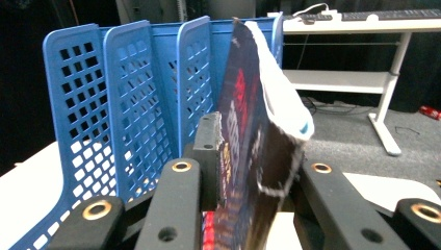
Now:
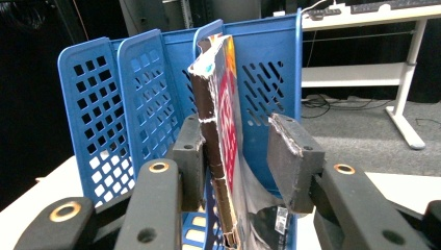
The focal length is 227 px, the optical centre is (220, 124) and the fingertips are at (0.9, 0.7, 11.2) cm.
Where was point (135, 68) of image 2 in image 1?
[122, 56]
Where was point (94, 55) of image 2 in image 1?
[81, 41]
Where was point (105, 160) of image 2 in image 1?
[87, 146]
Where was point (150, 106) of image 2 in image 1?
[134, 95]
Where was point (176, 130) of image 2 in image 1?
[159, 120]
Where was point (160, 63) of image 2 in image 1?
[147, 53]
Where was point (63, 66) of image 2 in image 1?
[49, 49]
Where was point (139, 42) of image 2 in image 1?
[127, 31]
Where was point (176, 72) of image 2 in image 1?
[162, 64]
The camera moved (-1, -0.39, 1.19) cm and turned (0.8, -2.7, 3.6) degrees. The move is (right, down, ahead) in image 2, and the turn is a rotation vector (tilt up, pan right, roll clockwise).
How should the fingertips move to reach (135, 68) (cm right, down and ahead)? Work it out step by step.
Same point in image 1: (122, 56)
Lens distortion: small
Without the rotation = (122, 56) rotated by (-0.8, 2.7, -3.6) degrees = (131, 67)
Shift in x = 131 - 135 = -4 px, too small to triangulate
Estimated depth ≈ 24.8 cm
Right of the camera = (x - centre x) * depth / focal length = (135 - 220) * 24.8 / 227 = -9.3 cm
Down from the camera = (y - centre y) * depth / focal length = (68 - 124) * 24.8 / 227 = -6.1 cm
Offset = (right, down, depth) - fingertips = (-9.3, -6.1, 24.8) - (0.9, 0.7, 11.2) = (-10.2, -6.8, 13.6) cm
Would the fingertips close on that exact spot? no
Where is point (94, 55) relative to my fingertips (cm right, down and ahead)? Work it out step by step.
Same point in image 1: (81, 41)
Lens distortion: small
Without the rotation = (81, 41) rotated by (-0.8, 2.7, -3.6) degrees = (91, 55)
Shift in x = 91 - 94 = -3 px, too small to triangulate
Estimated depth ≈ 28.8 cm
Right of the camera ≈ -16.1 cm
Down from the camera ≈ -8.9 cm
Offset = (right, down, depth) - fingertips = (-16.1, -8.9, 28.8) - (0.9, 0.7, 11.2) = (-17.0, -9.6, 17.6) cm
Would the fingertips close on that exact spot? no
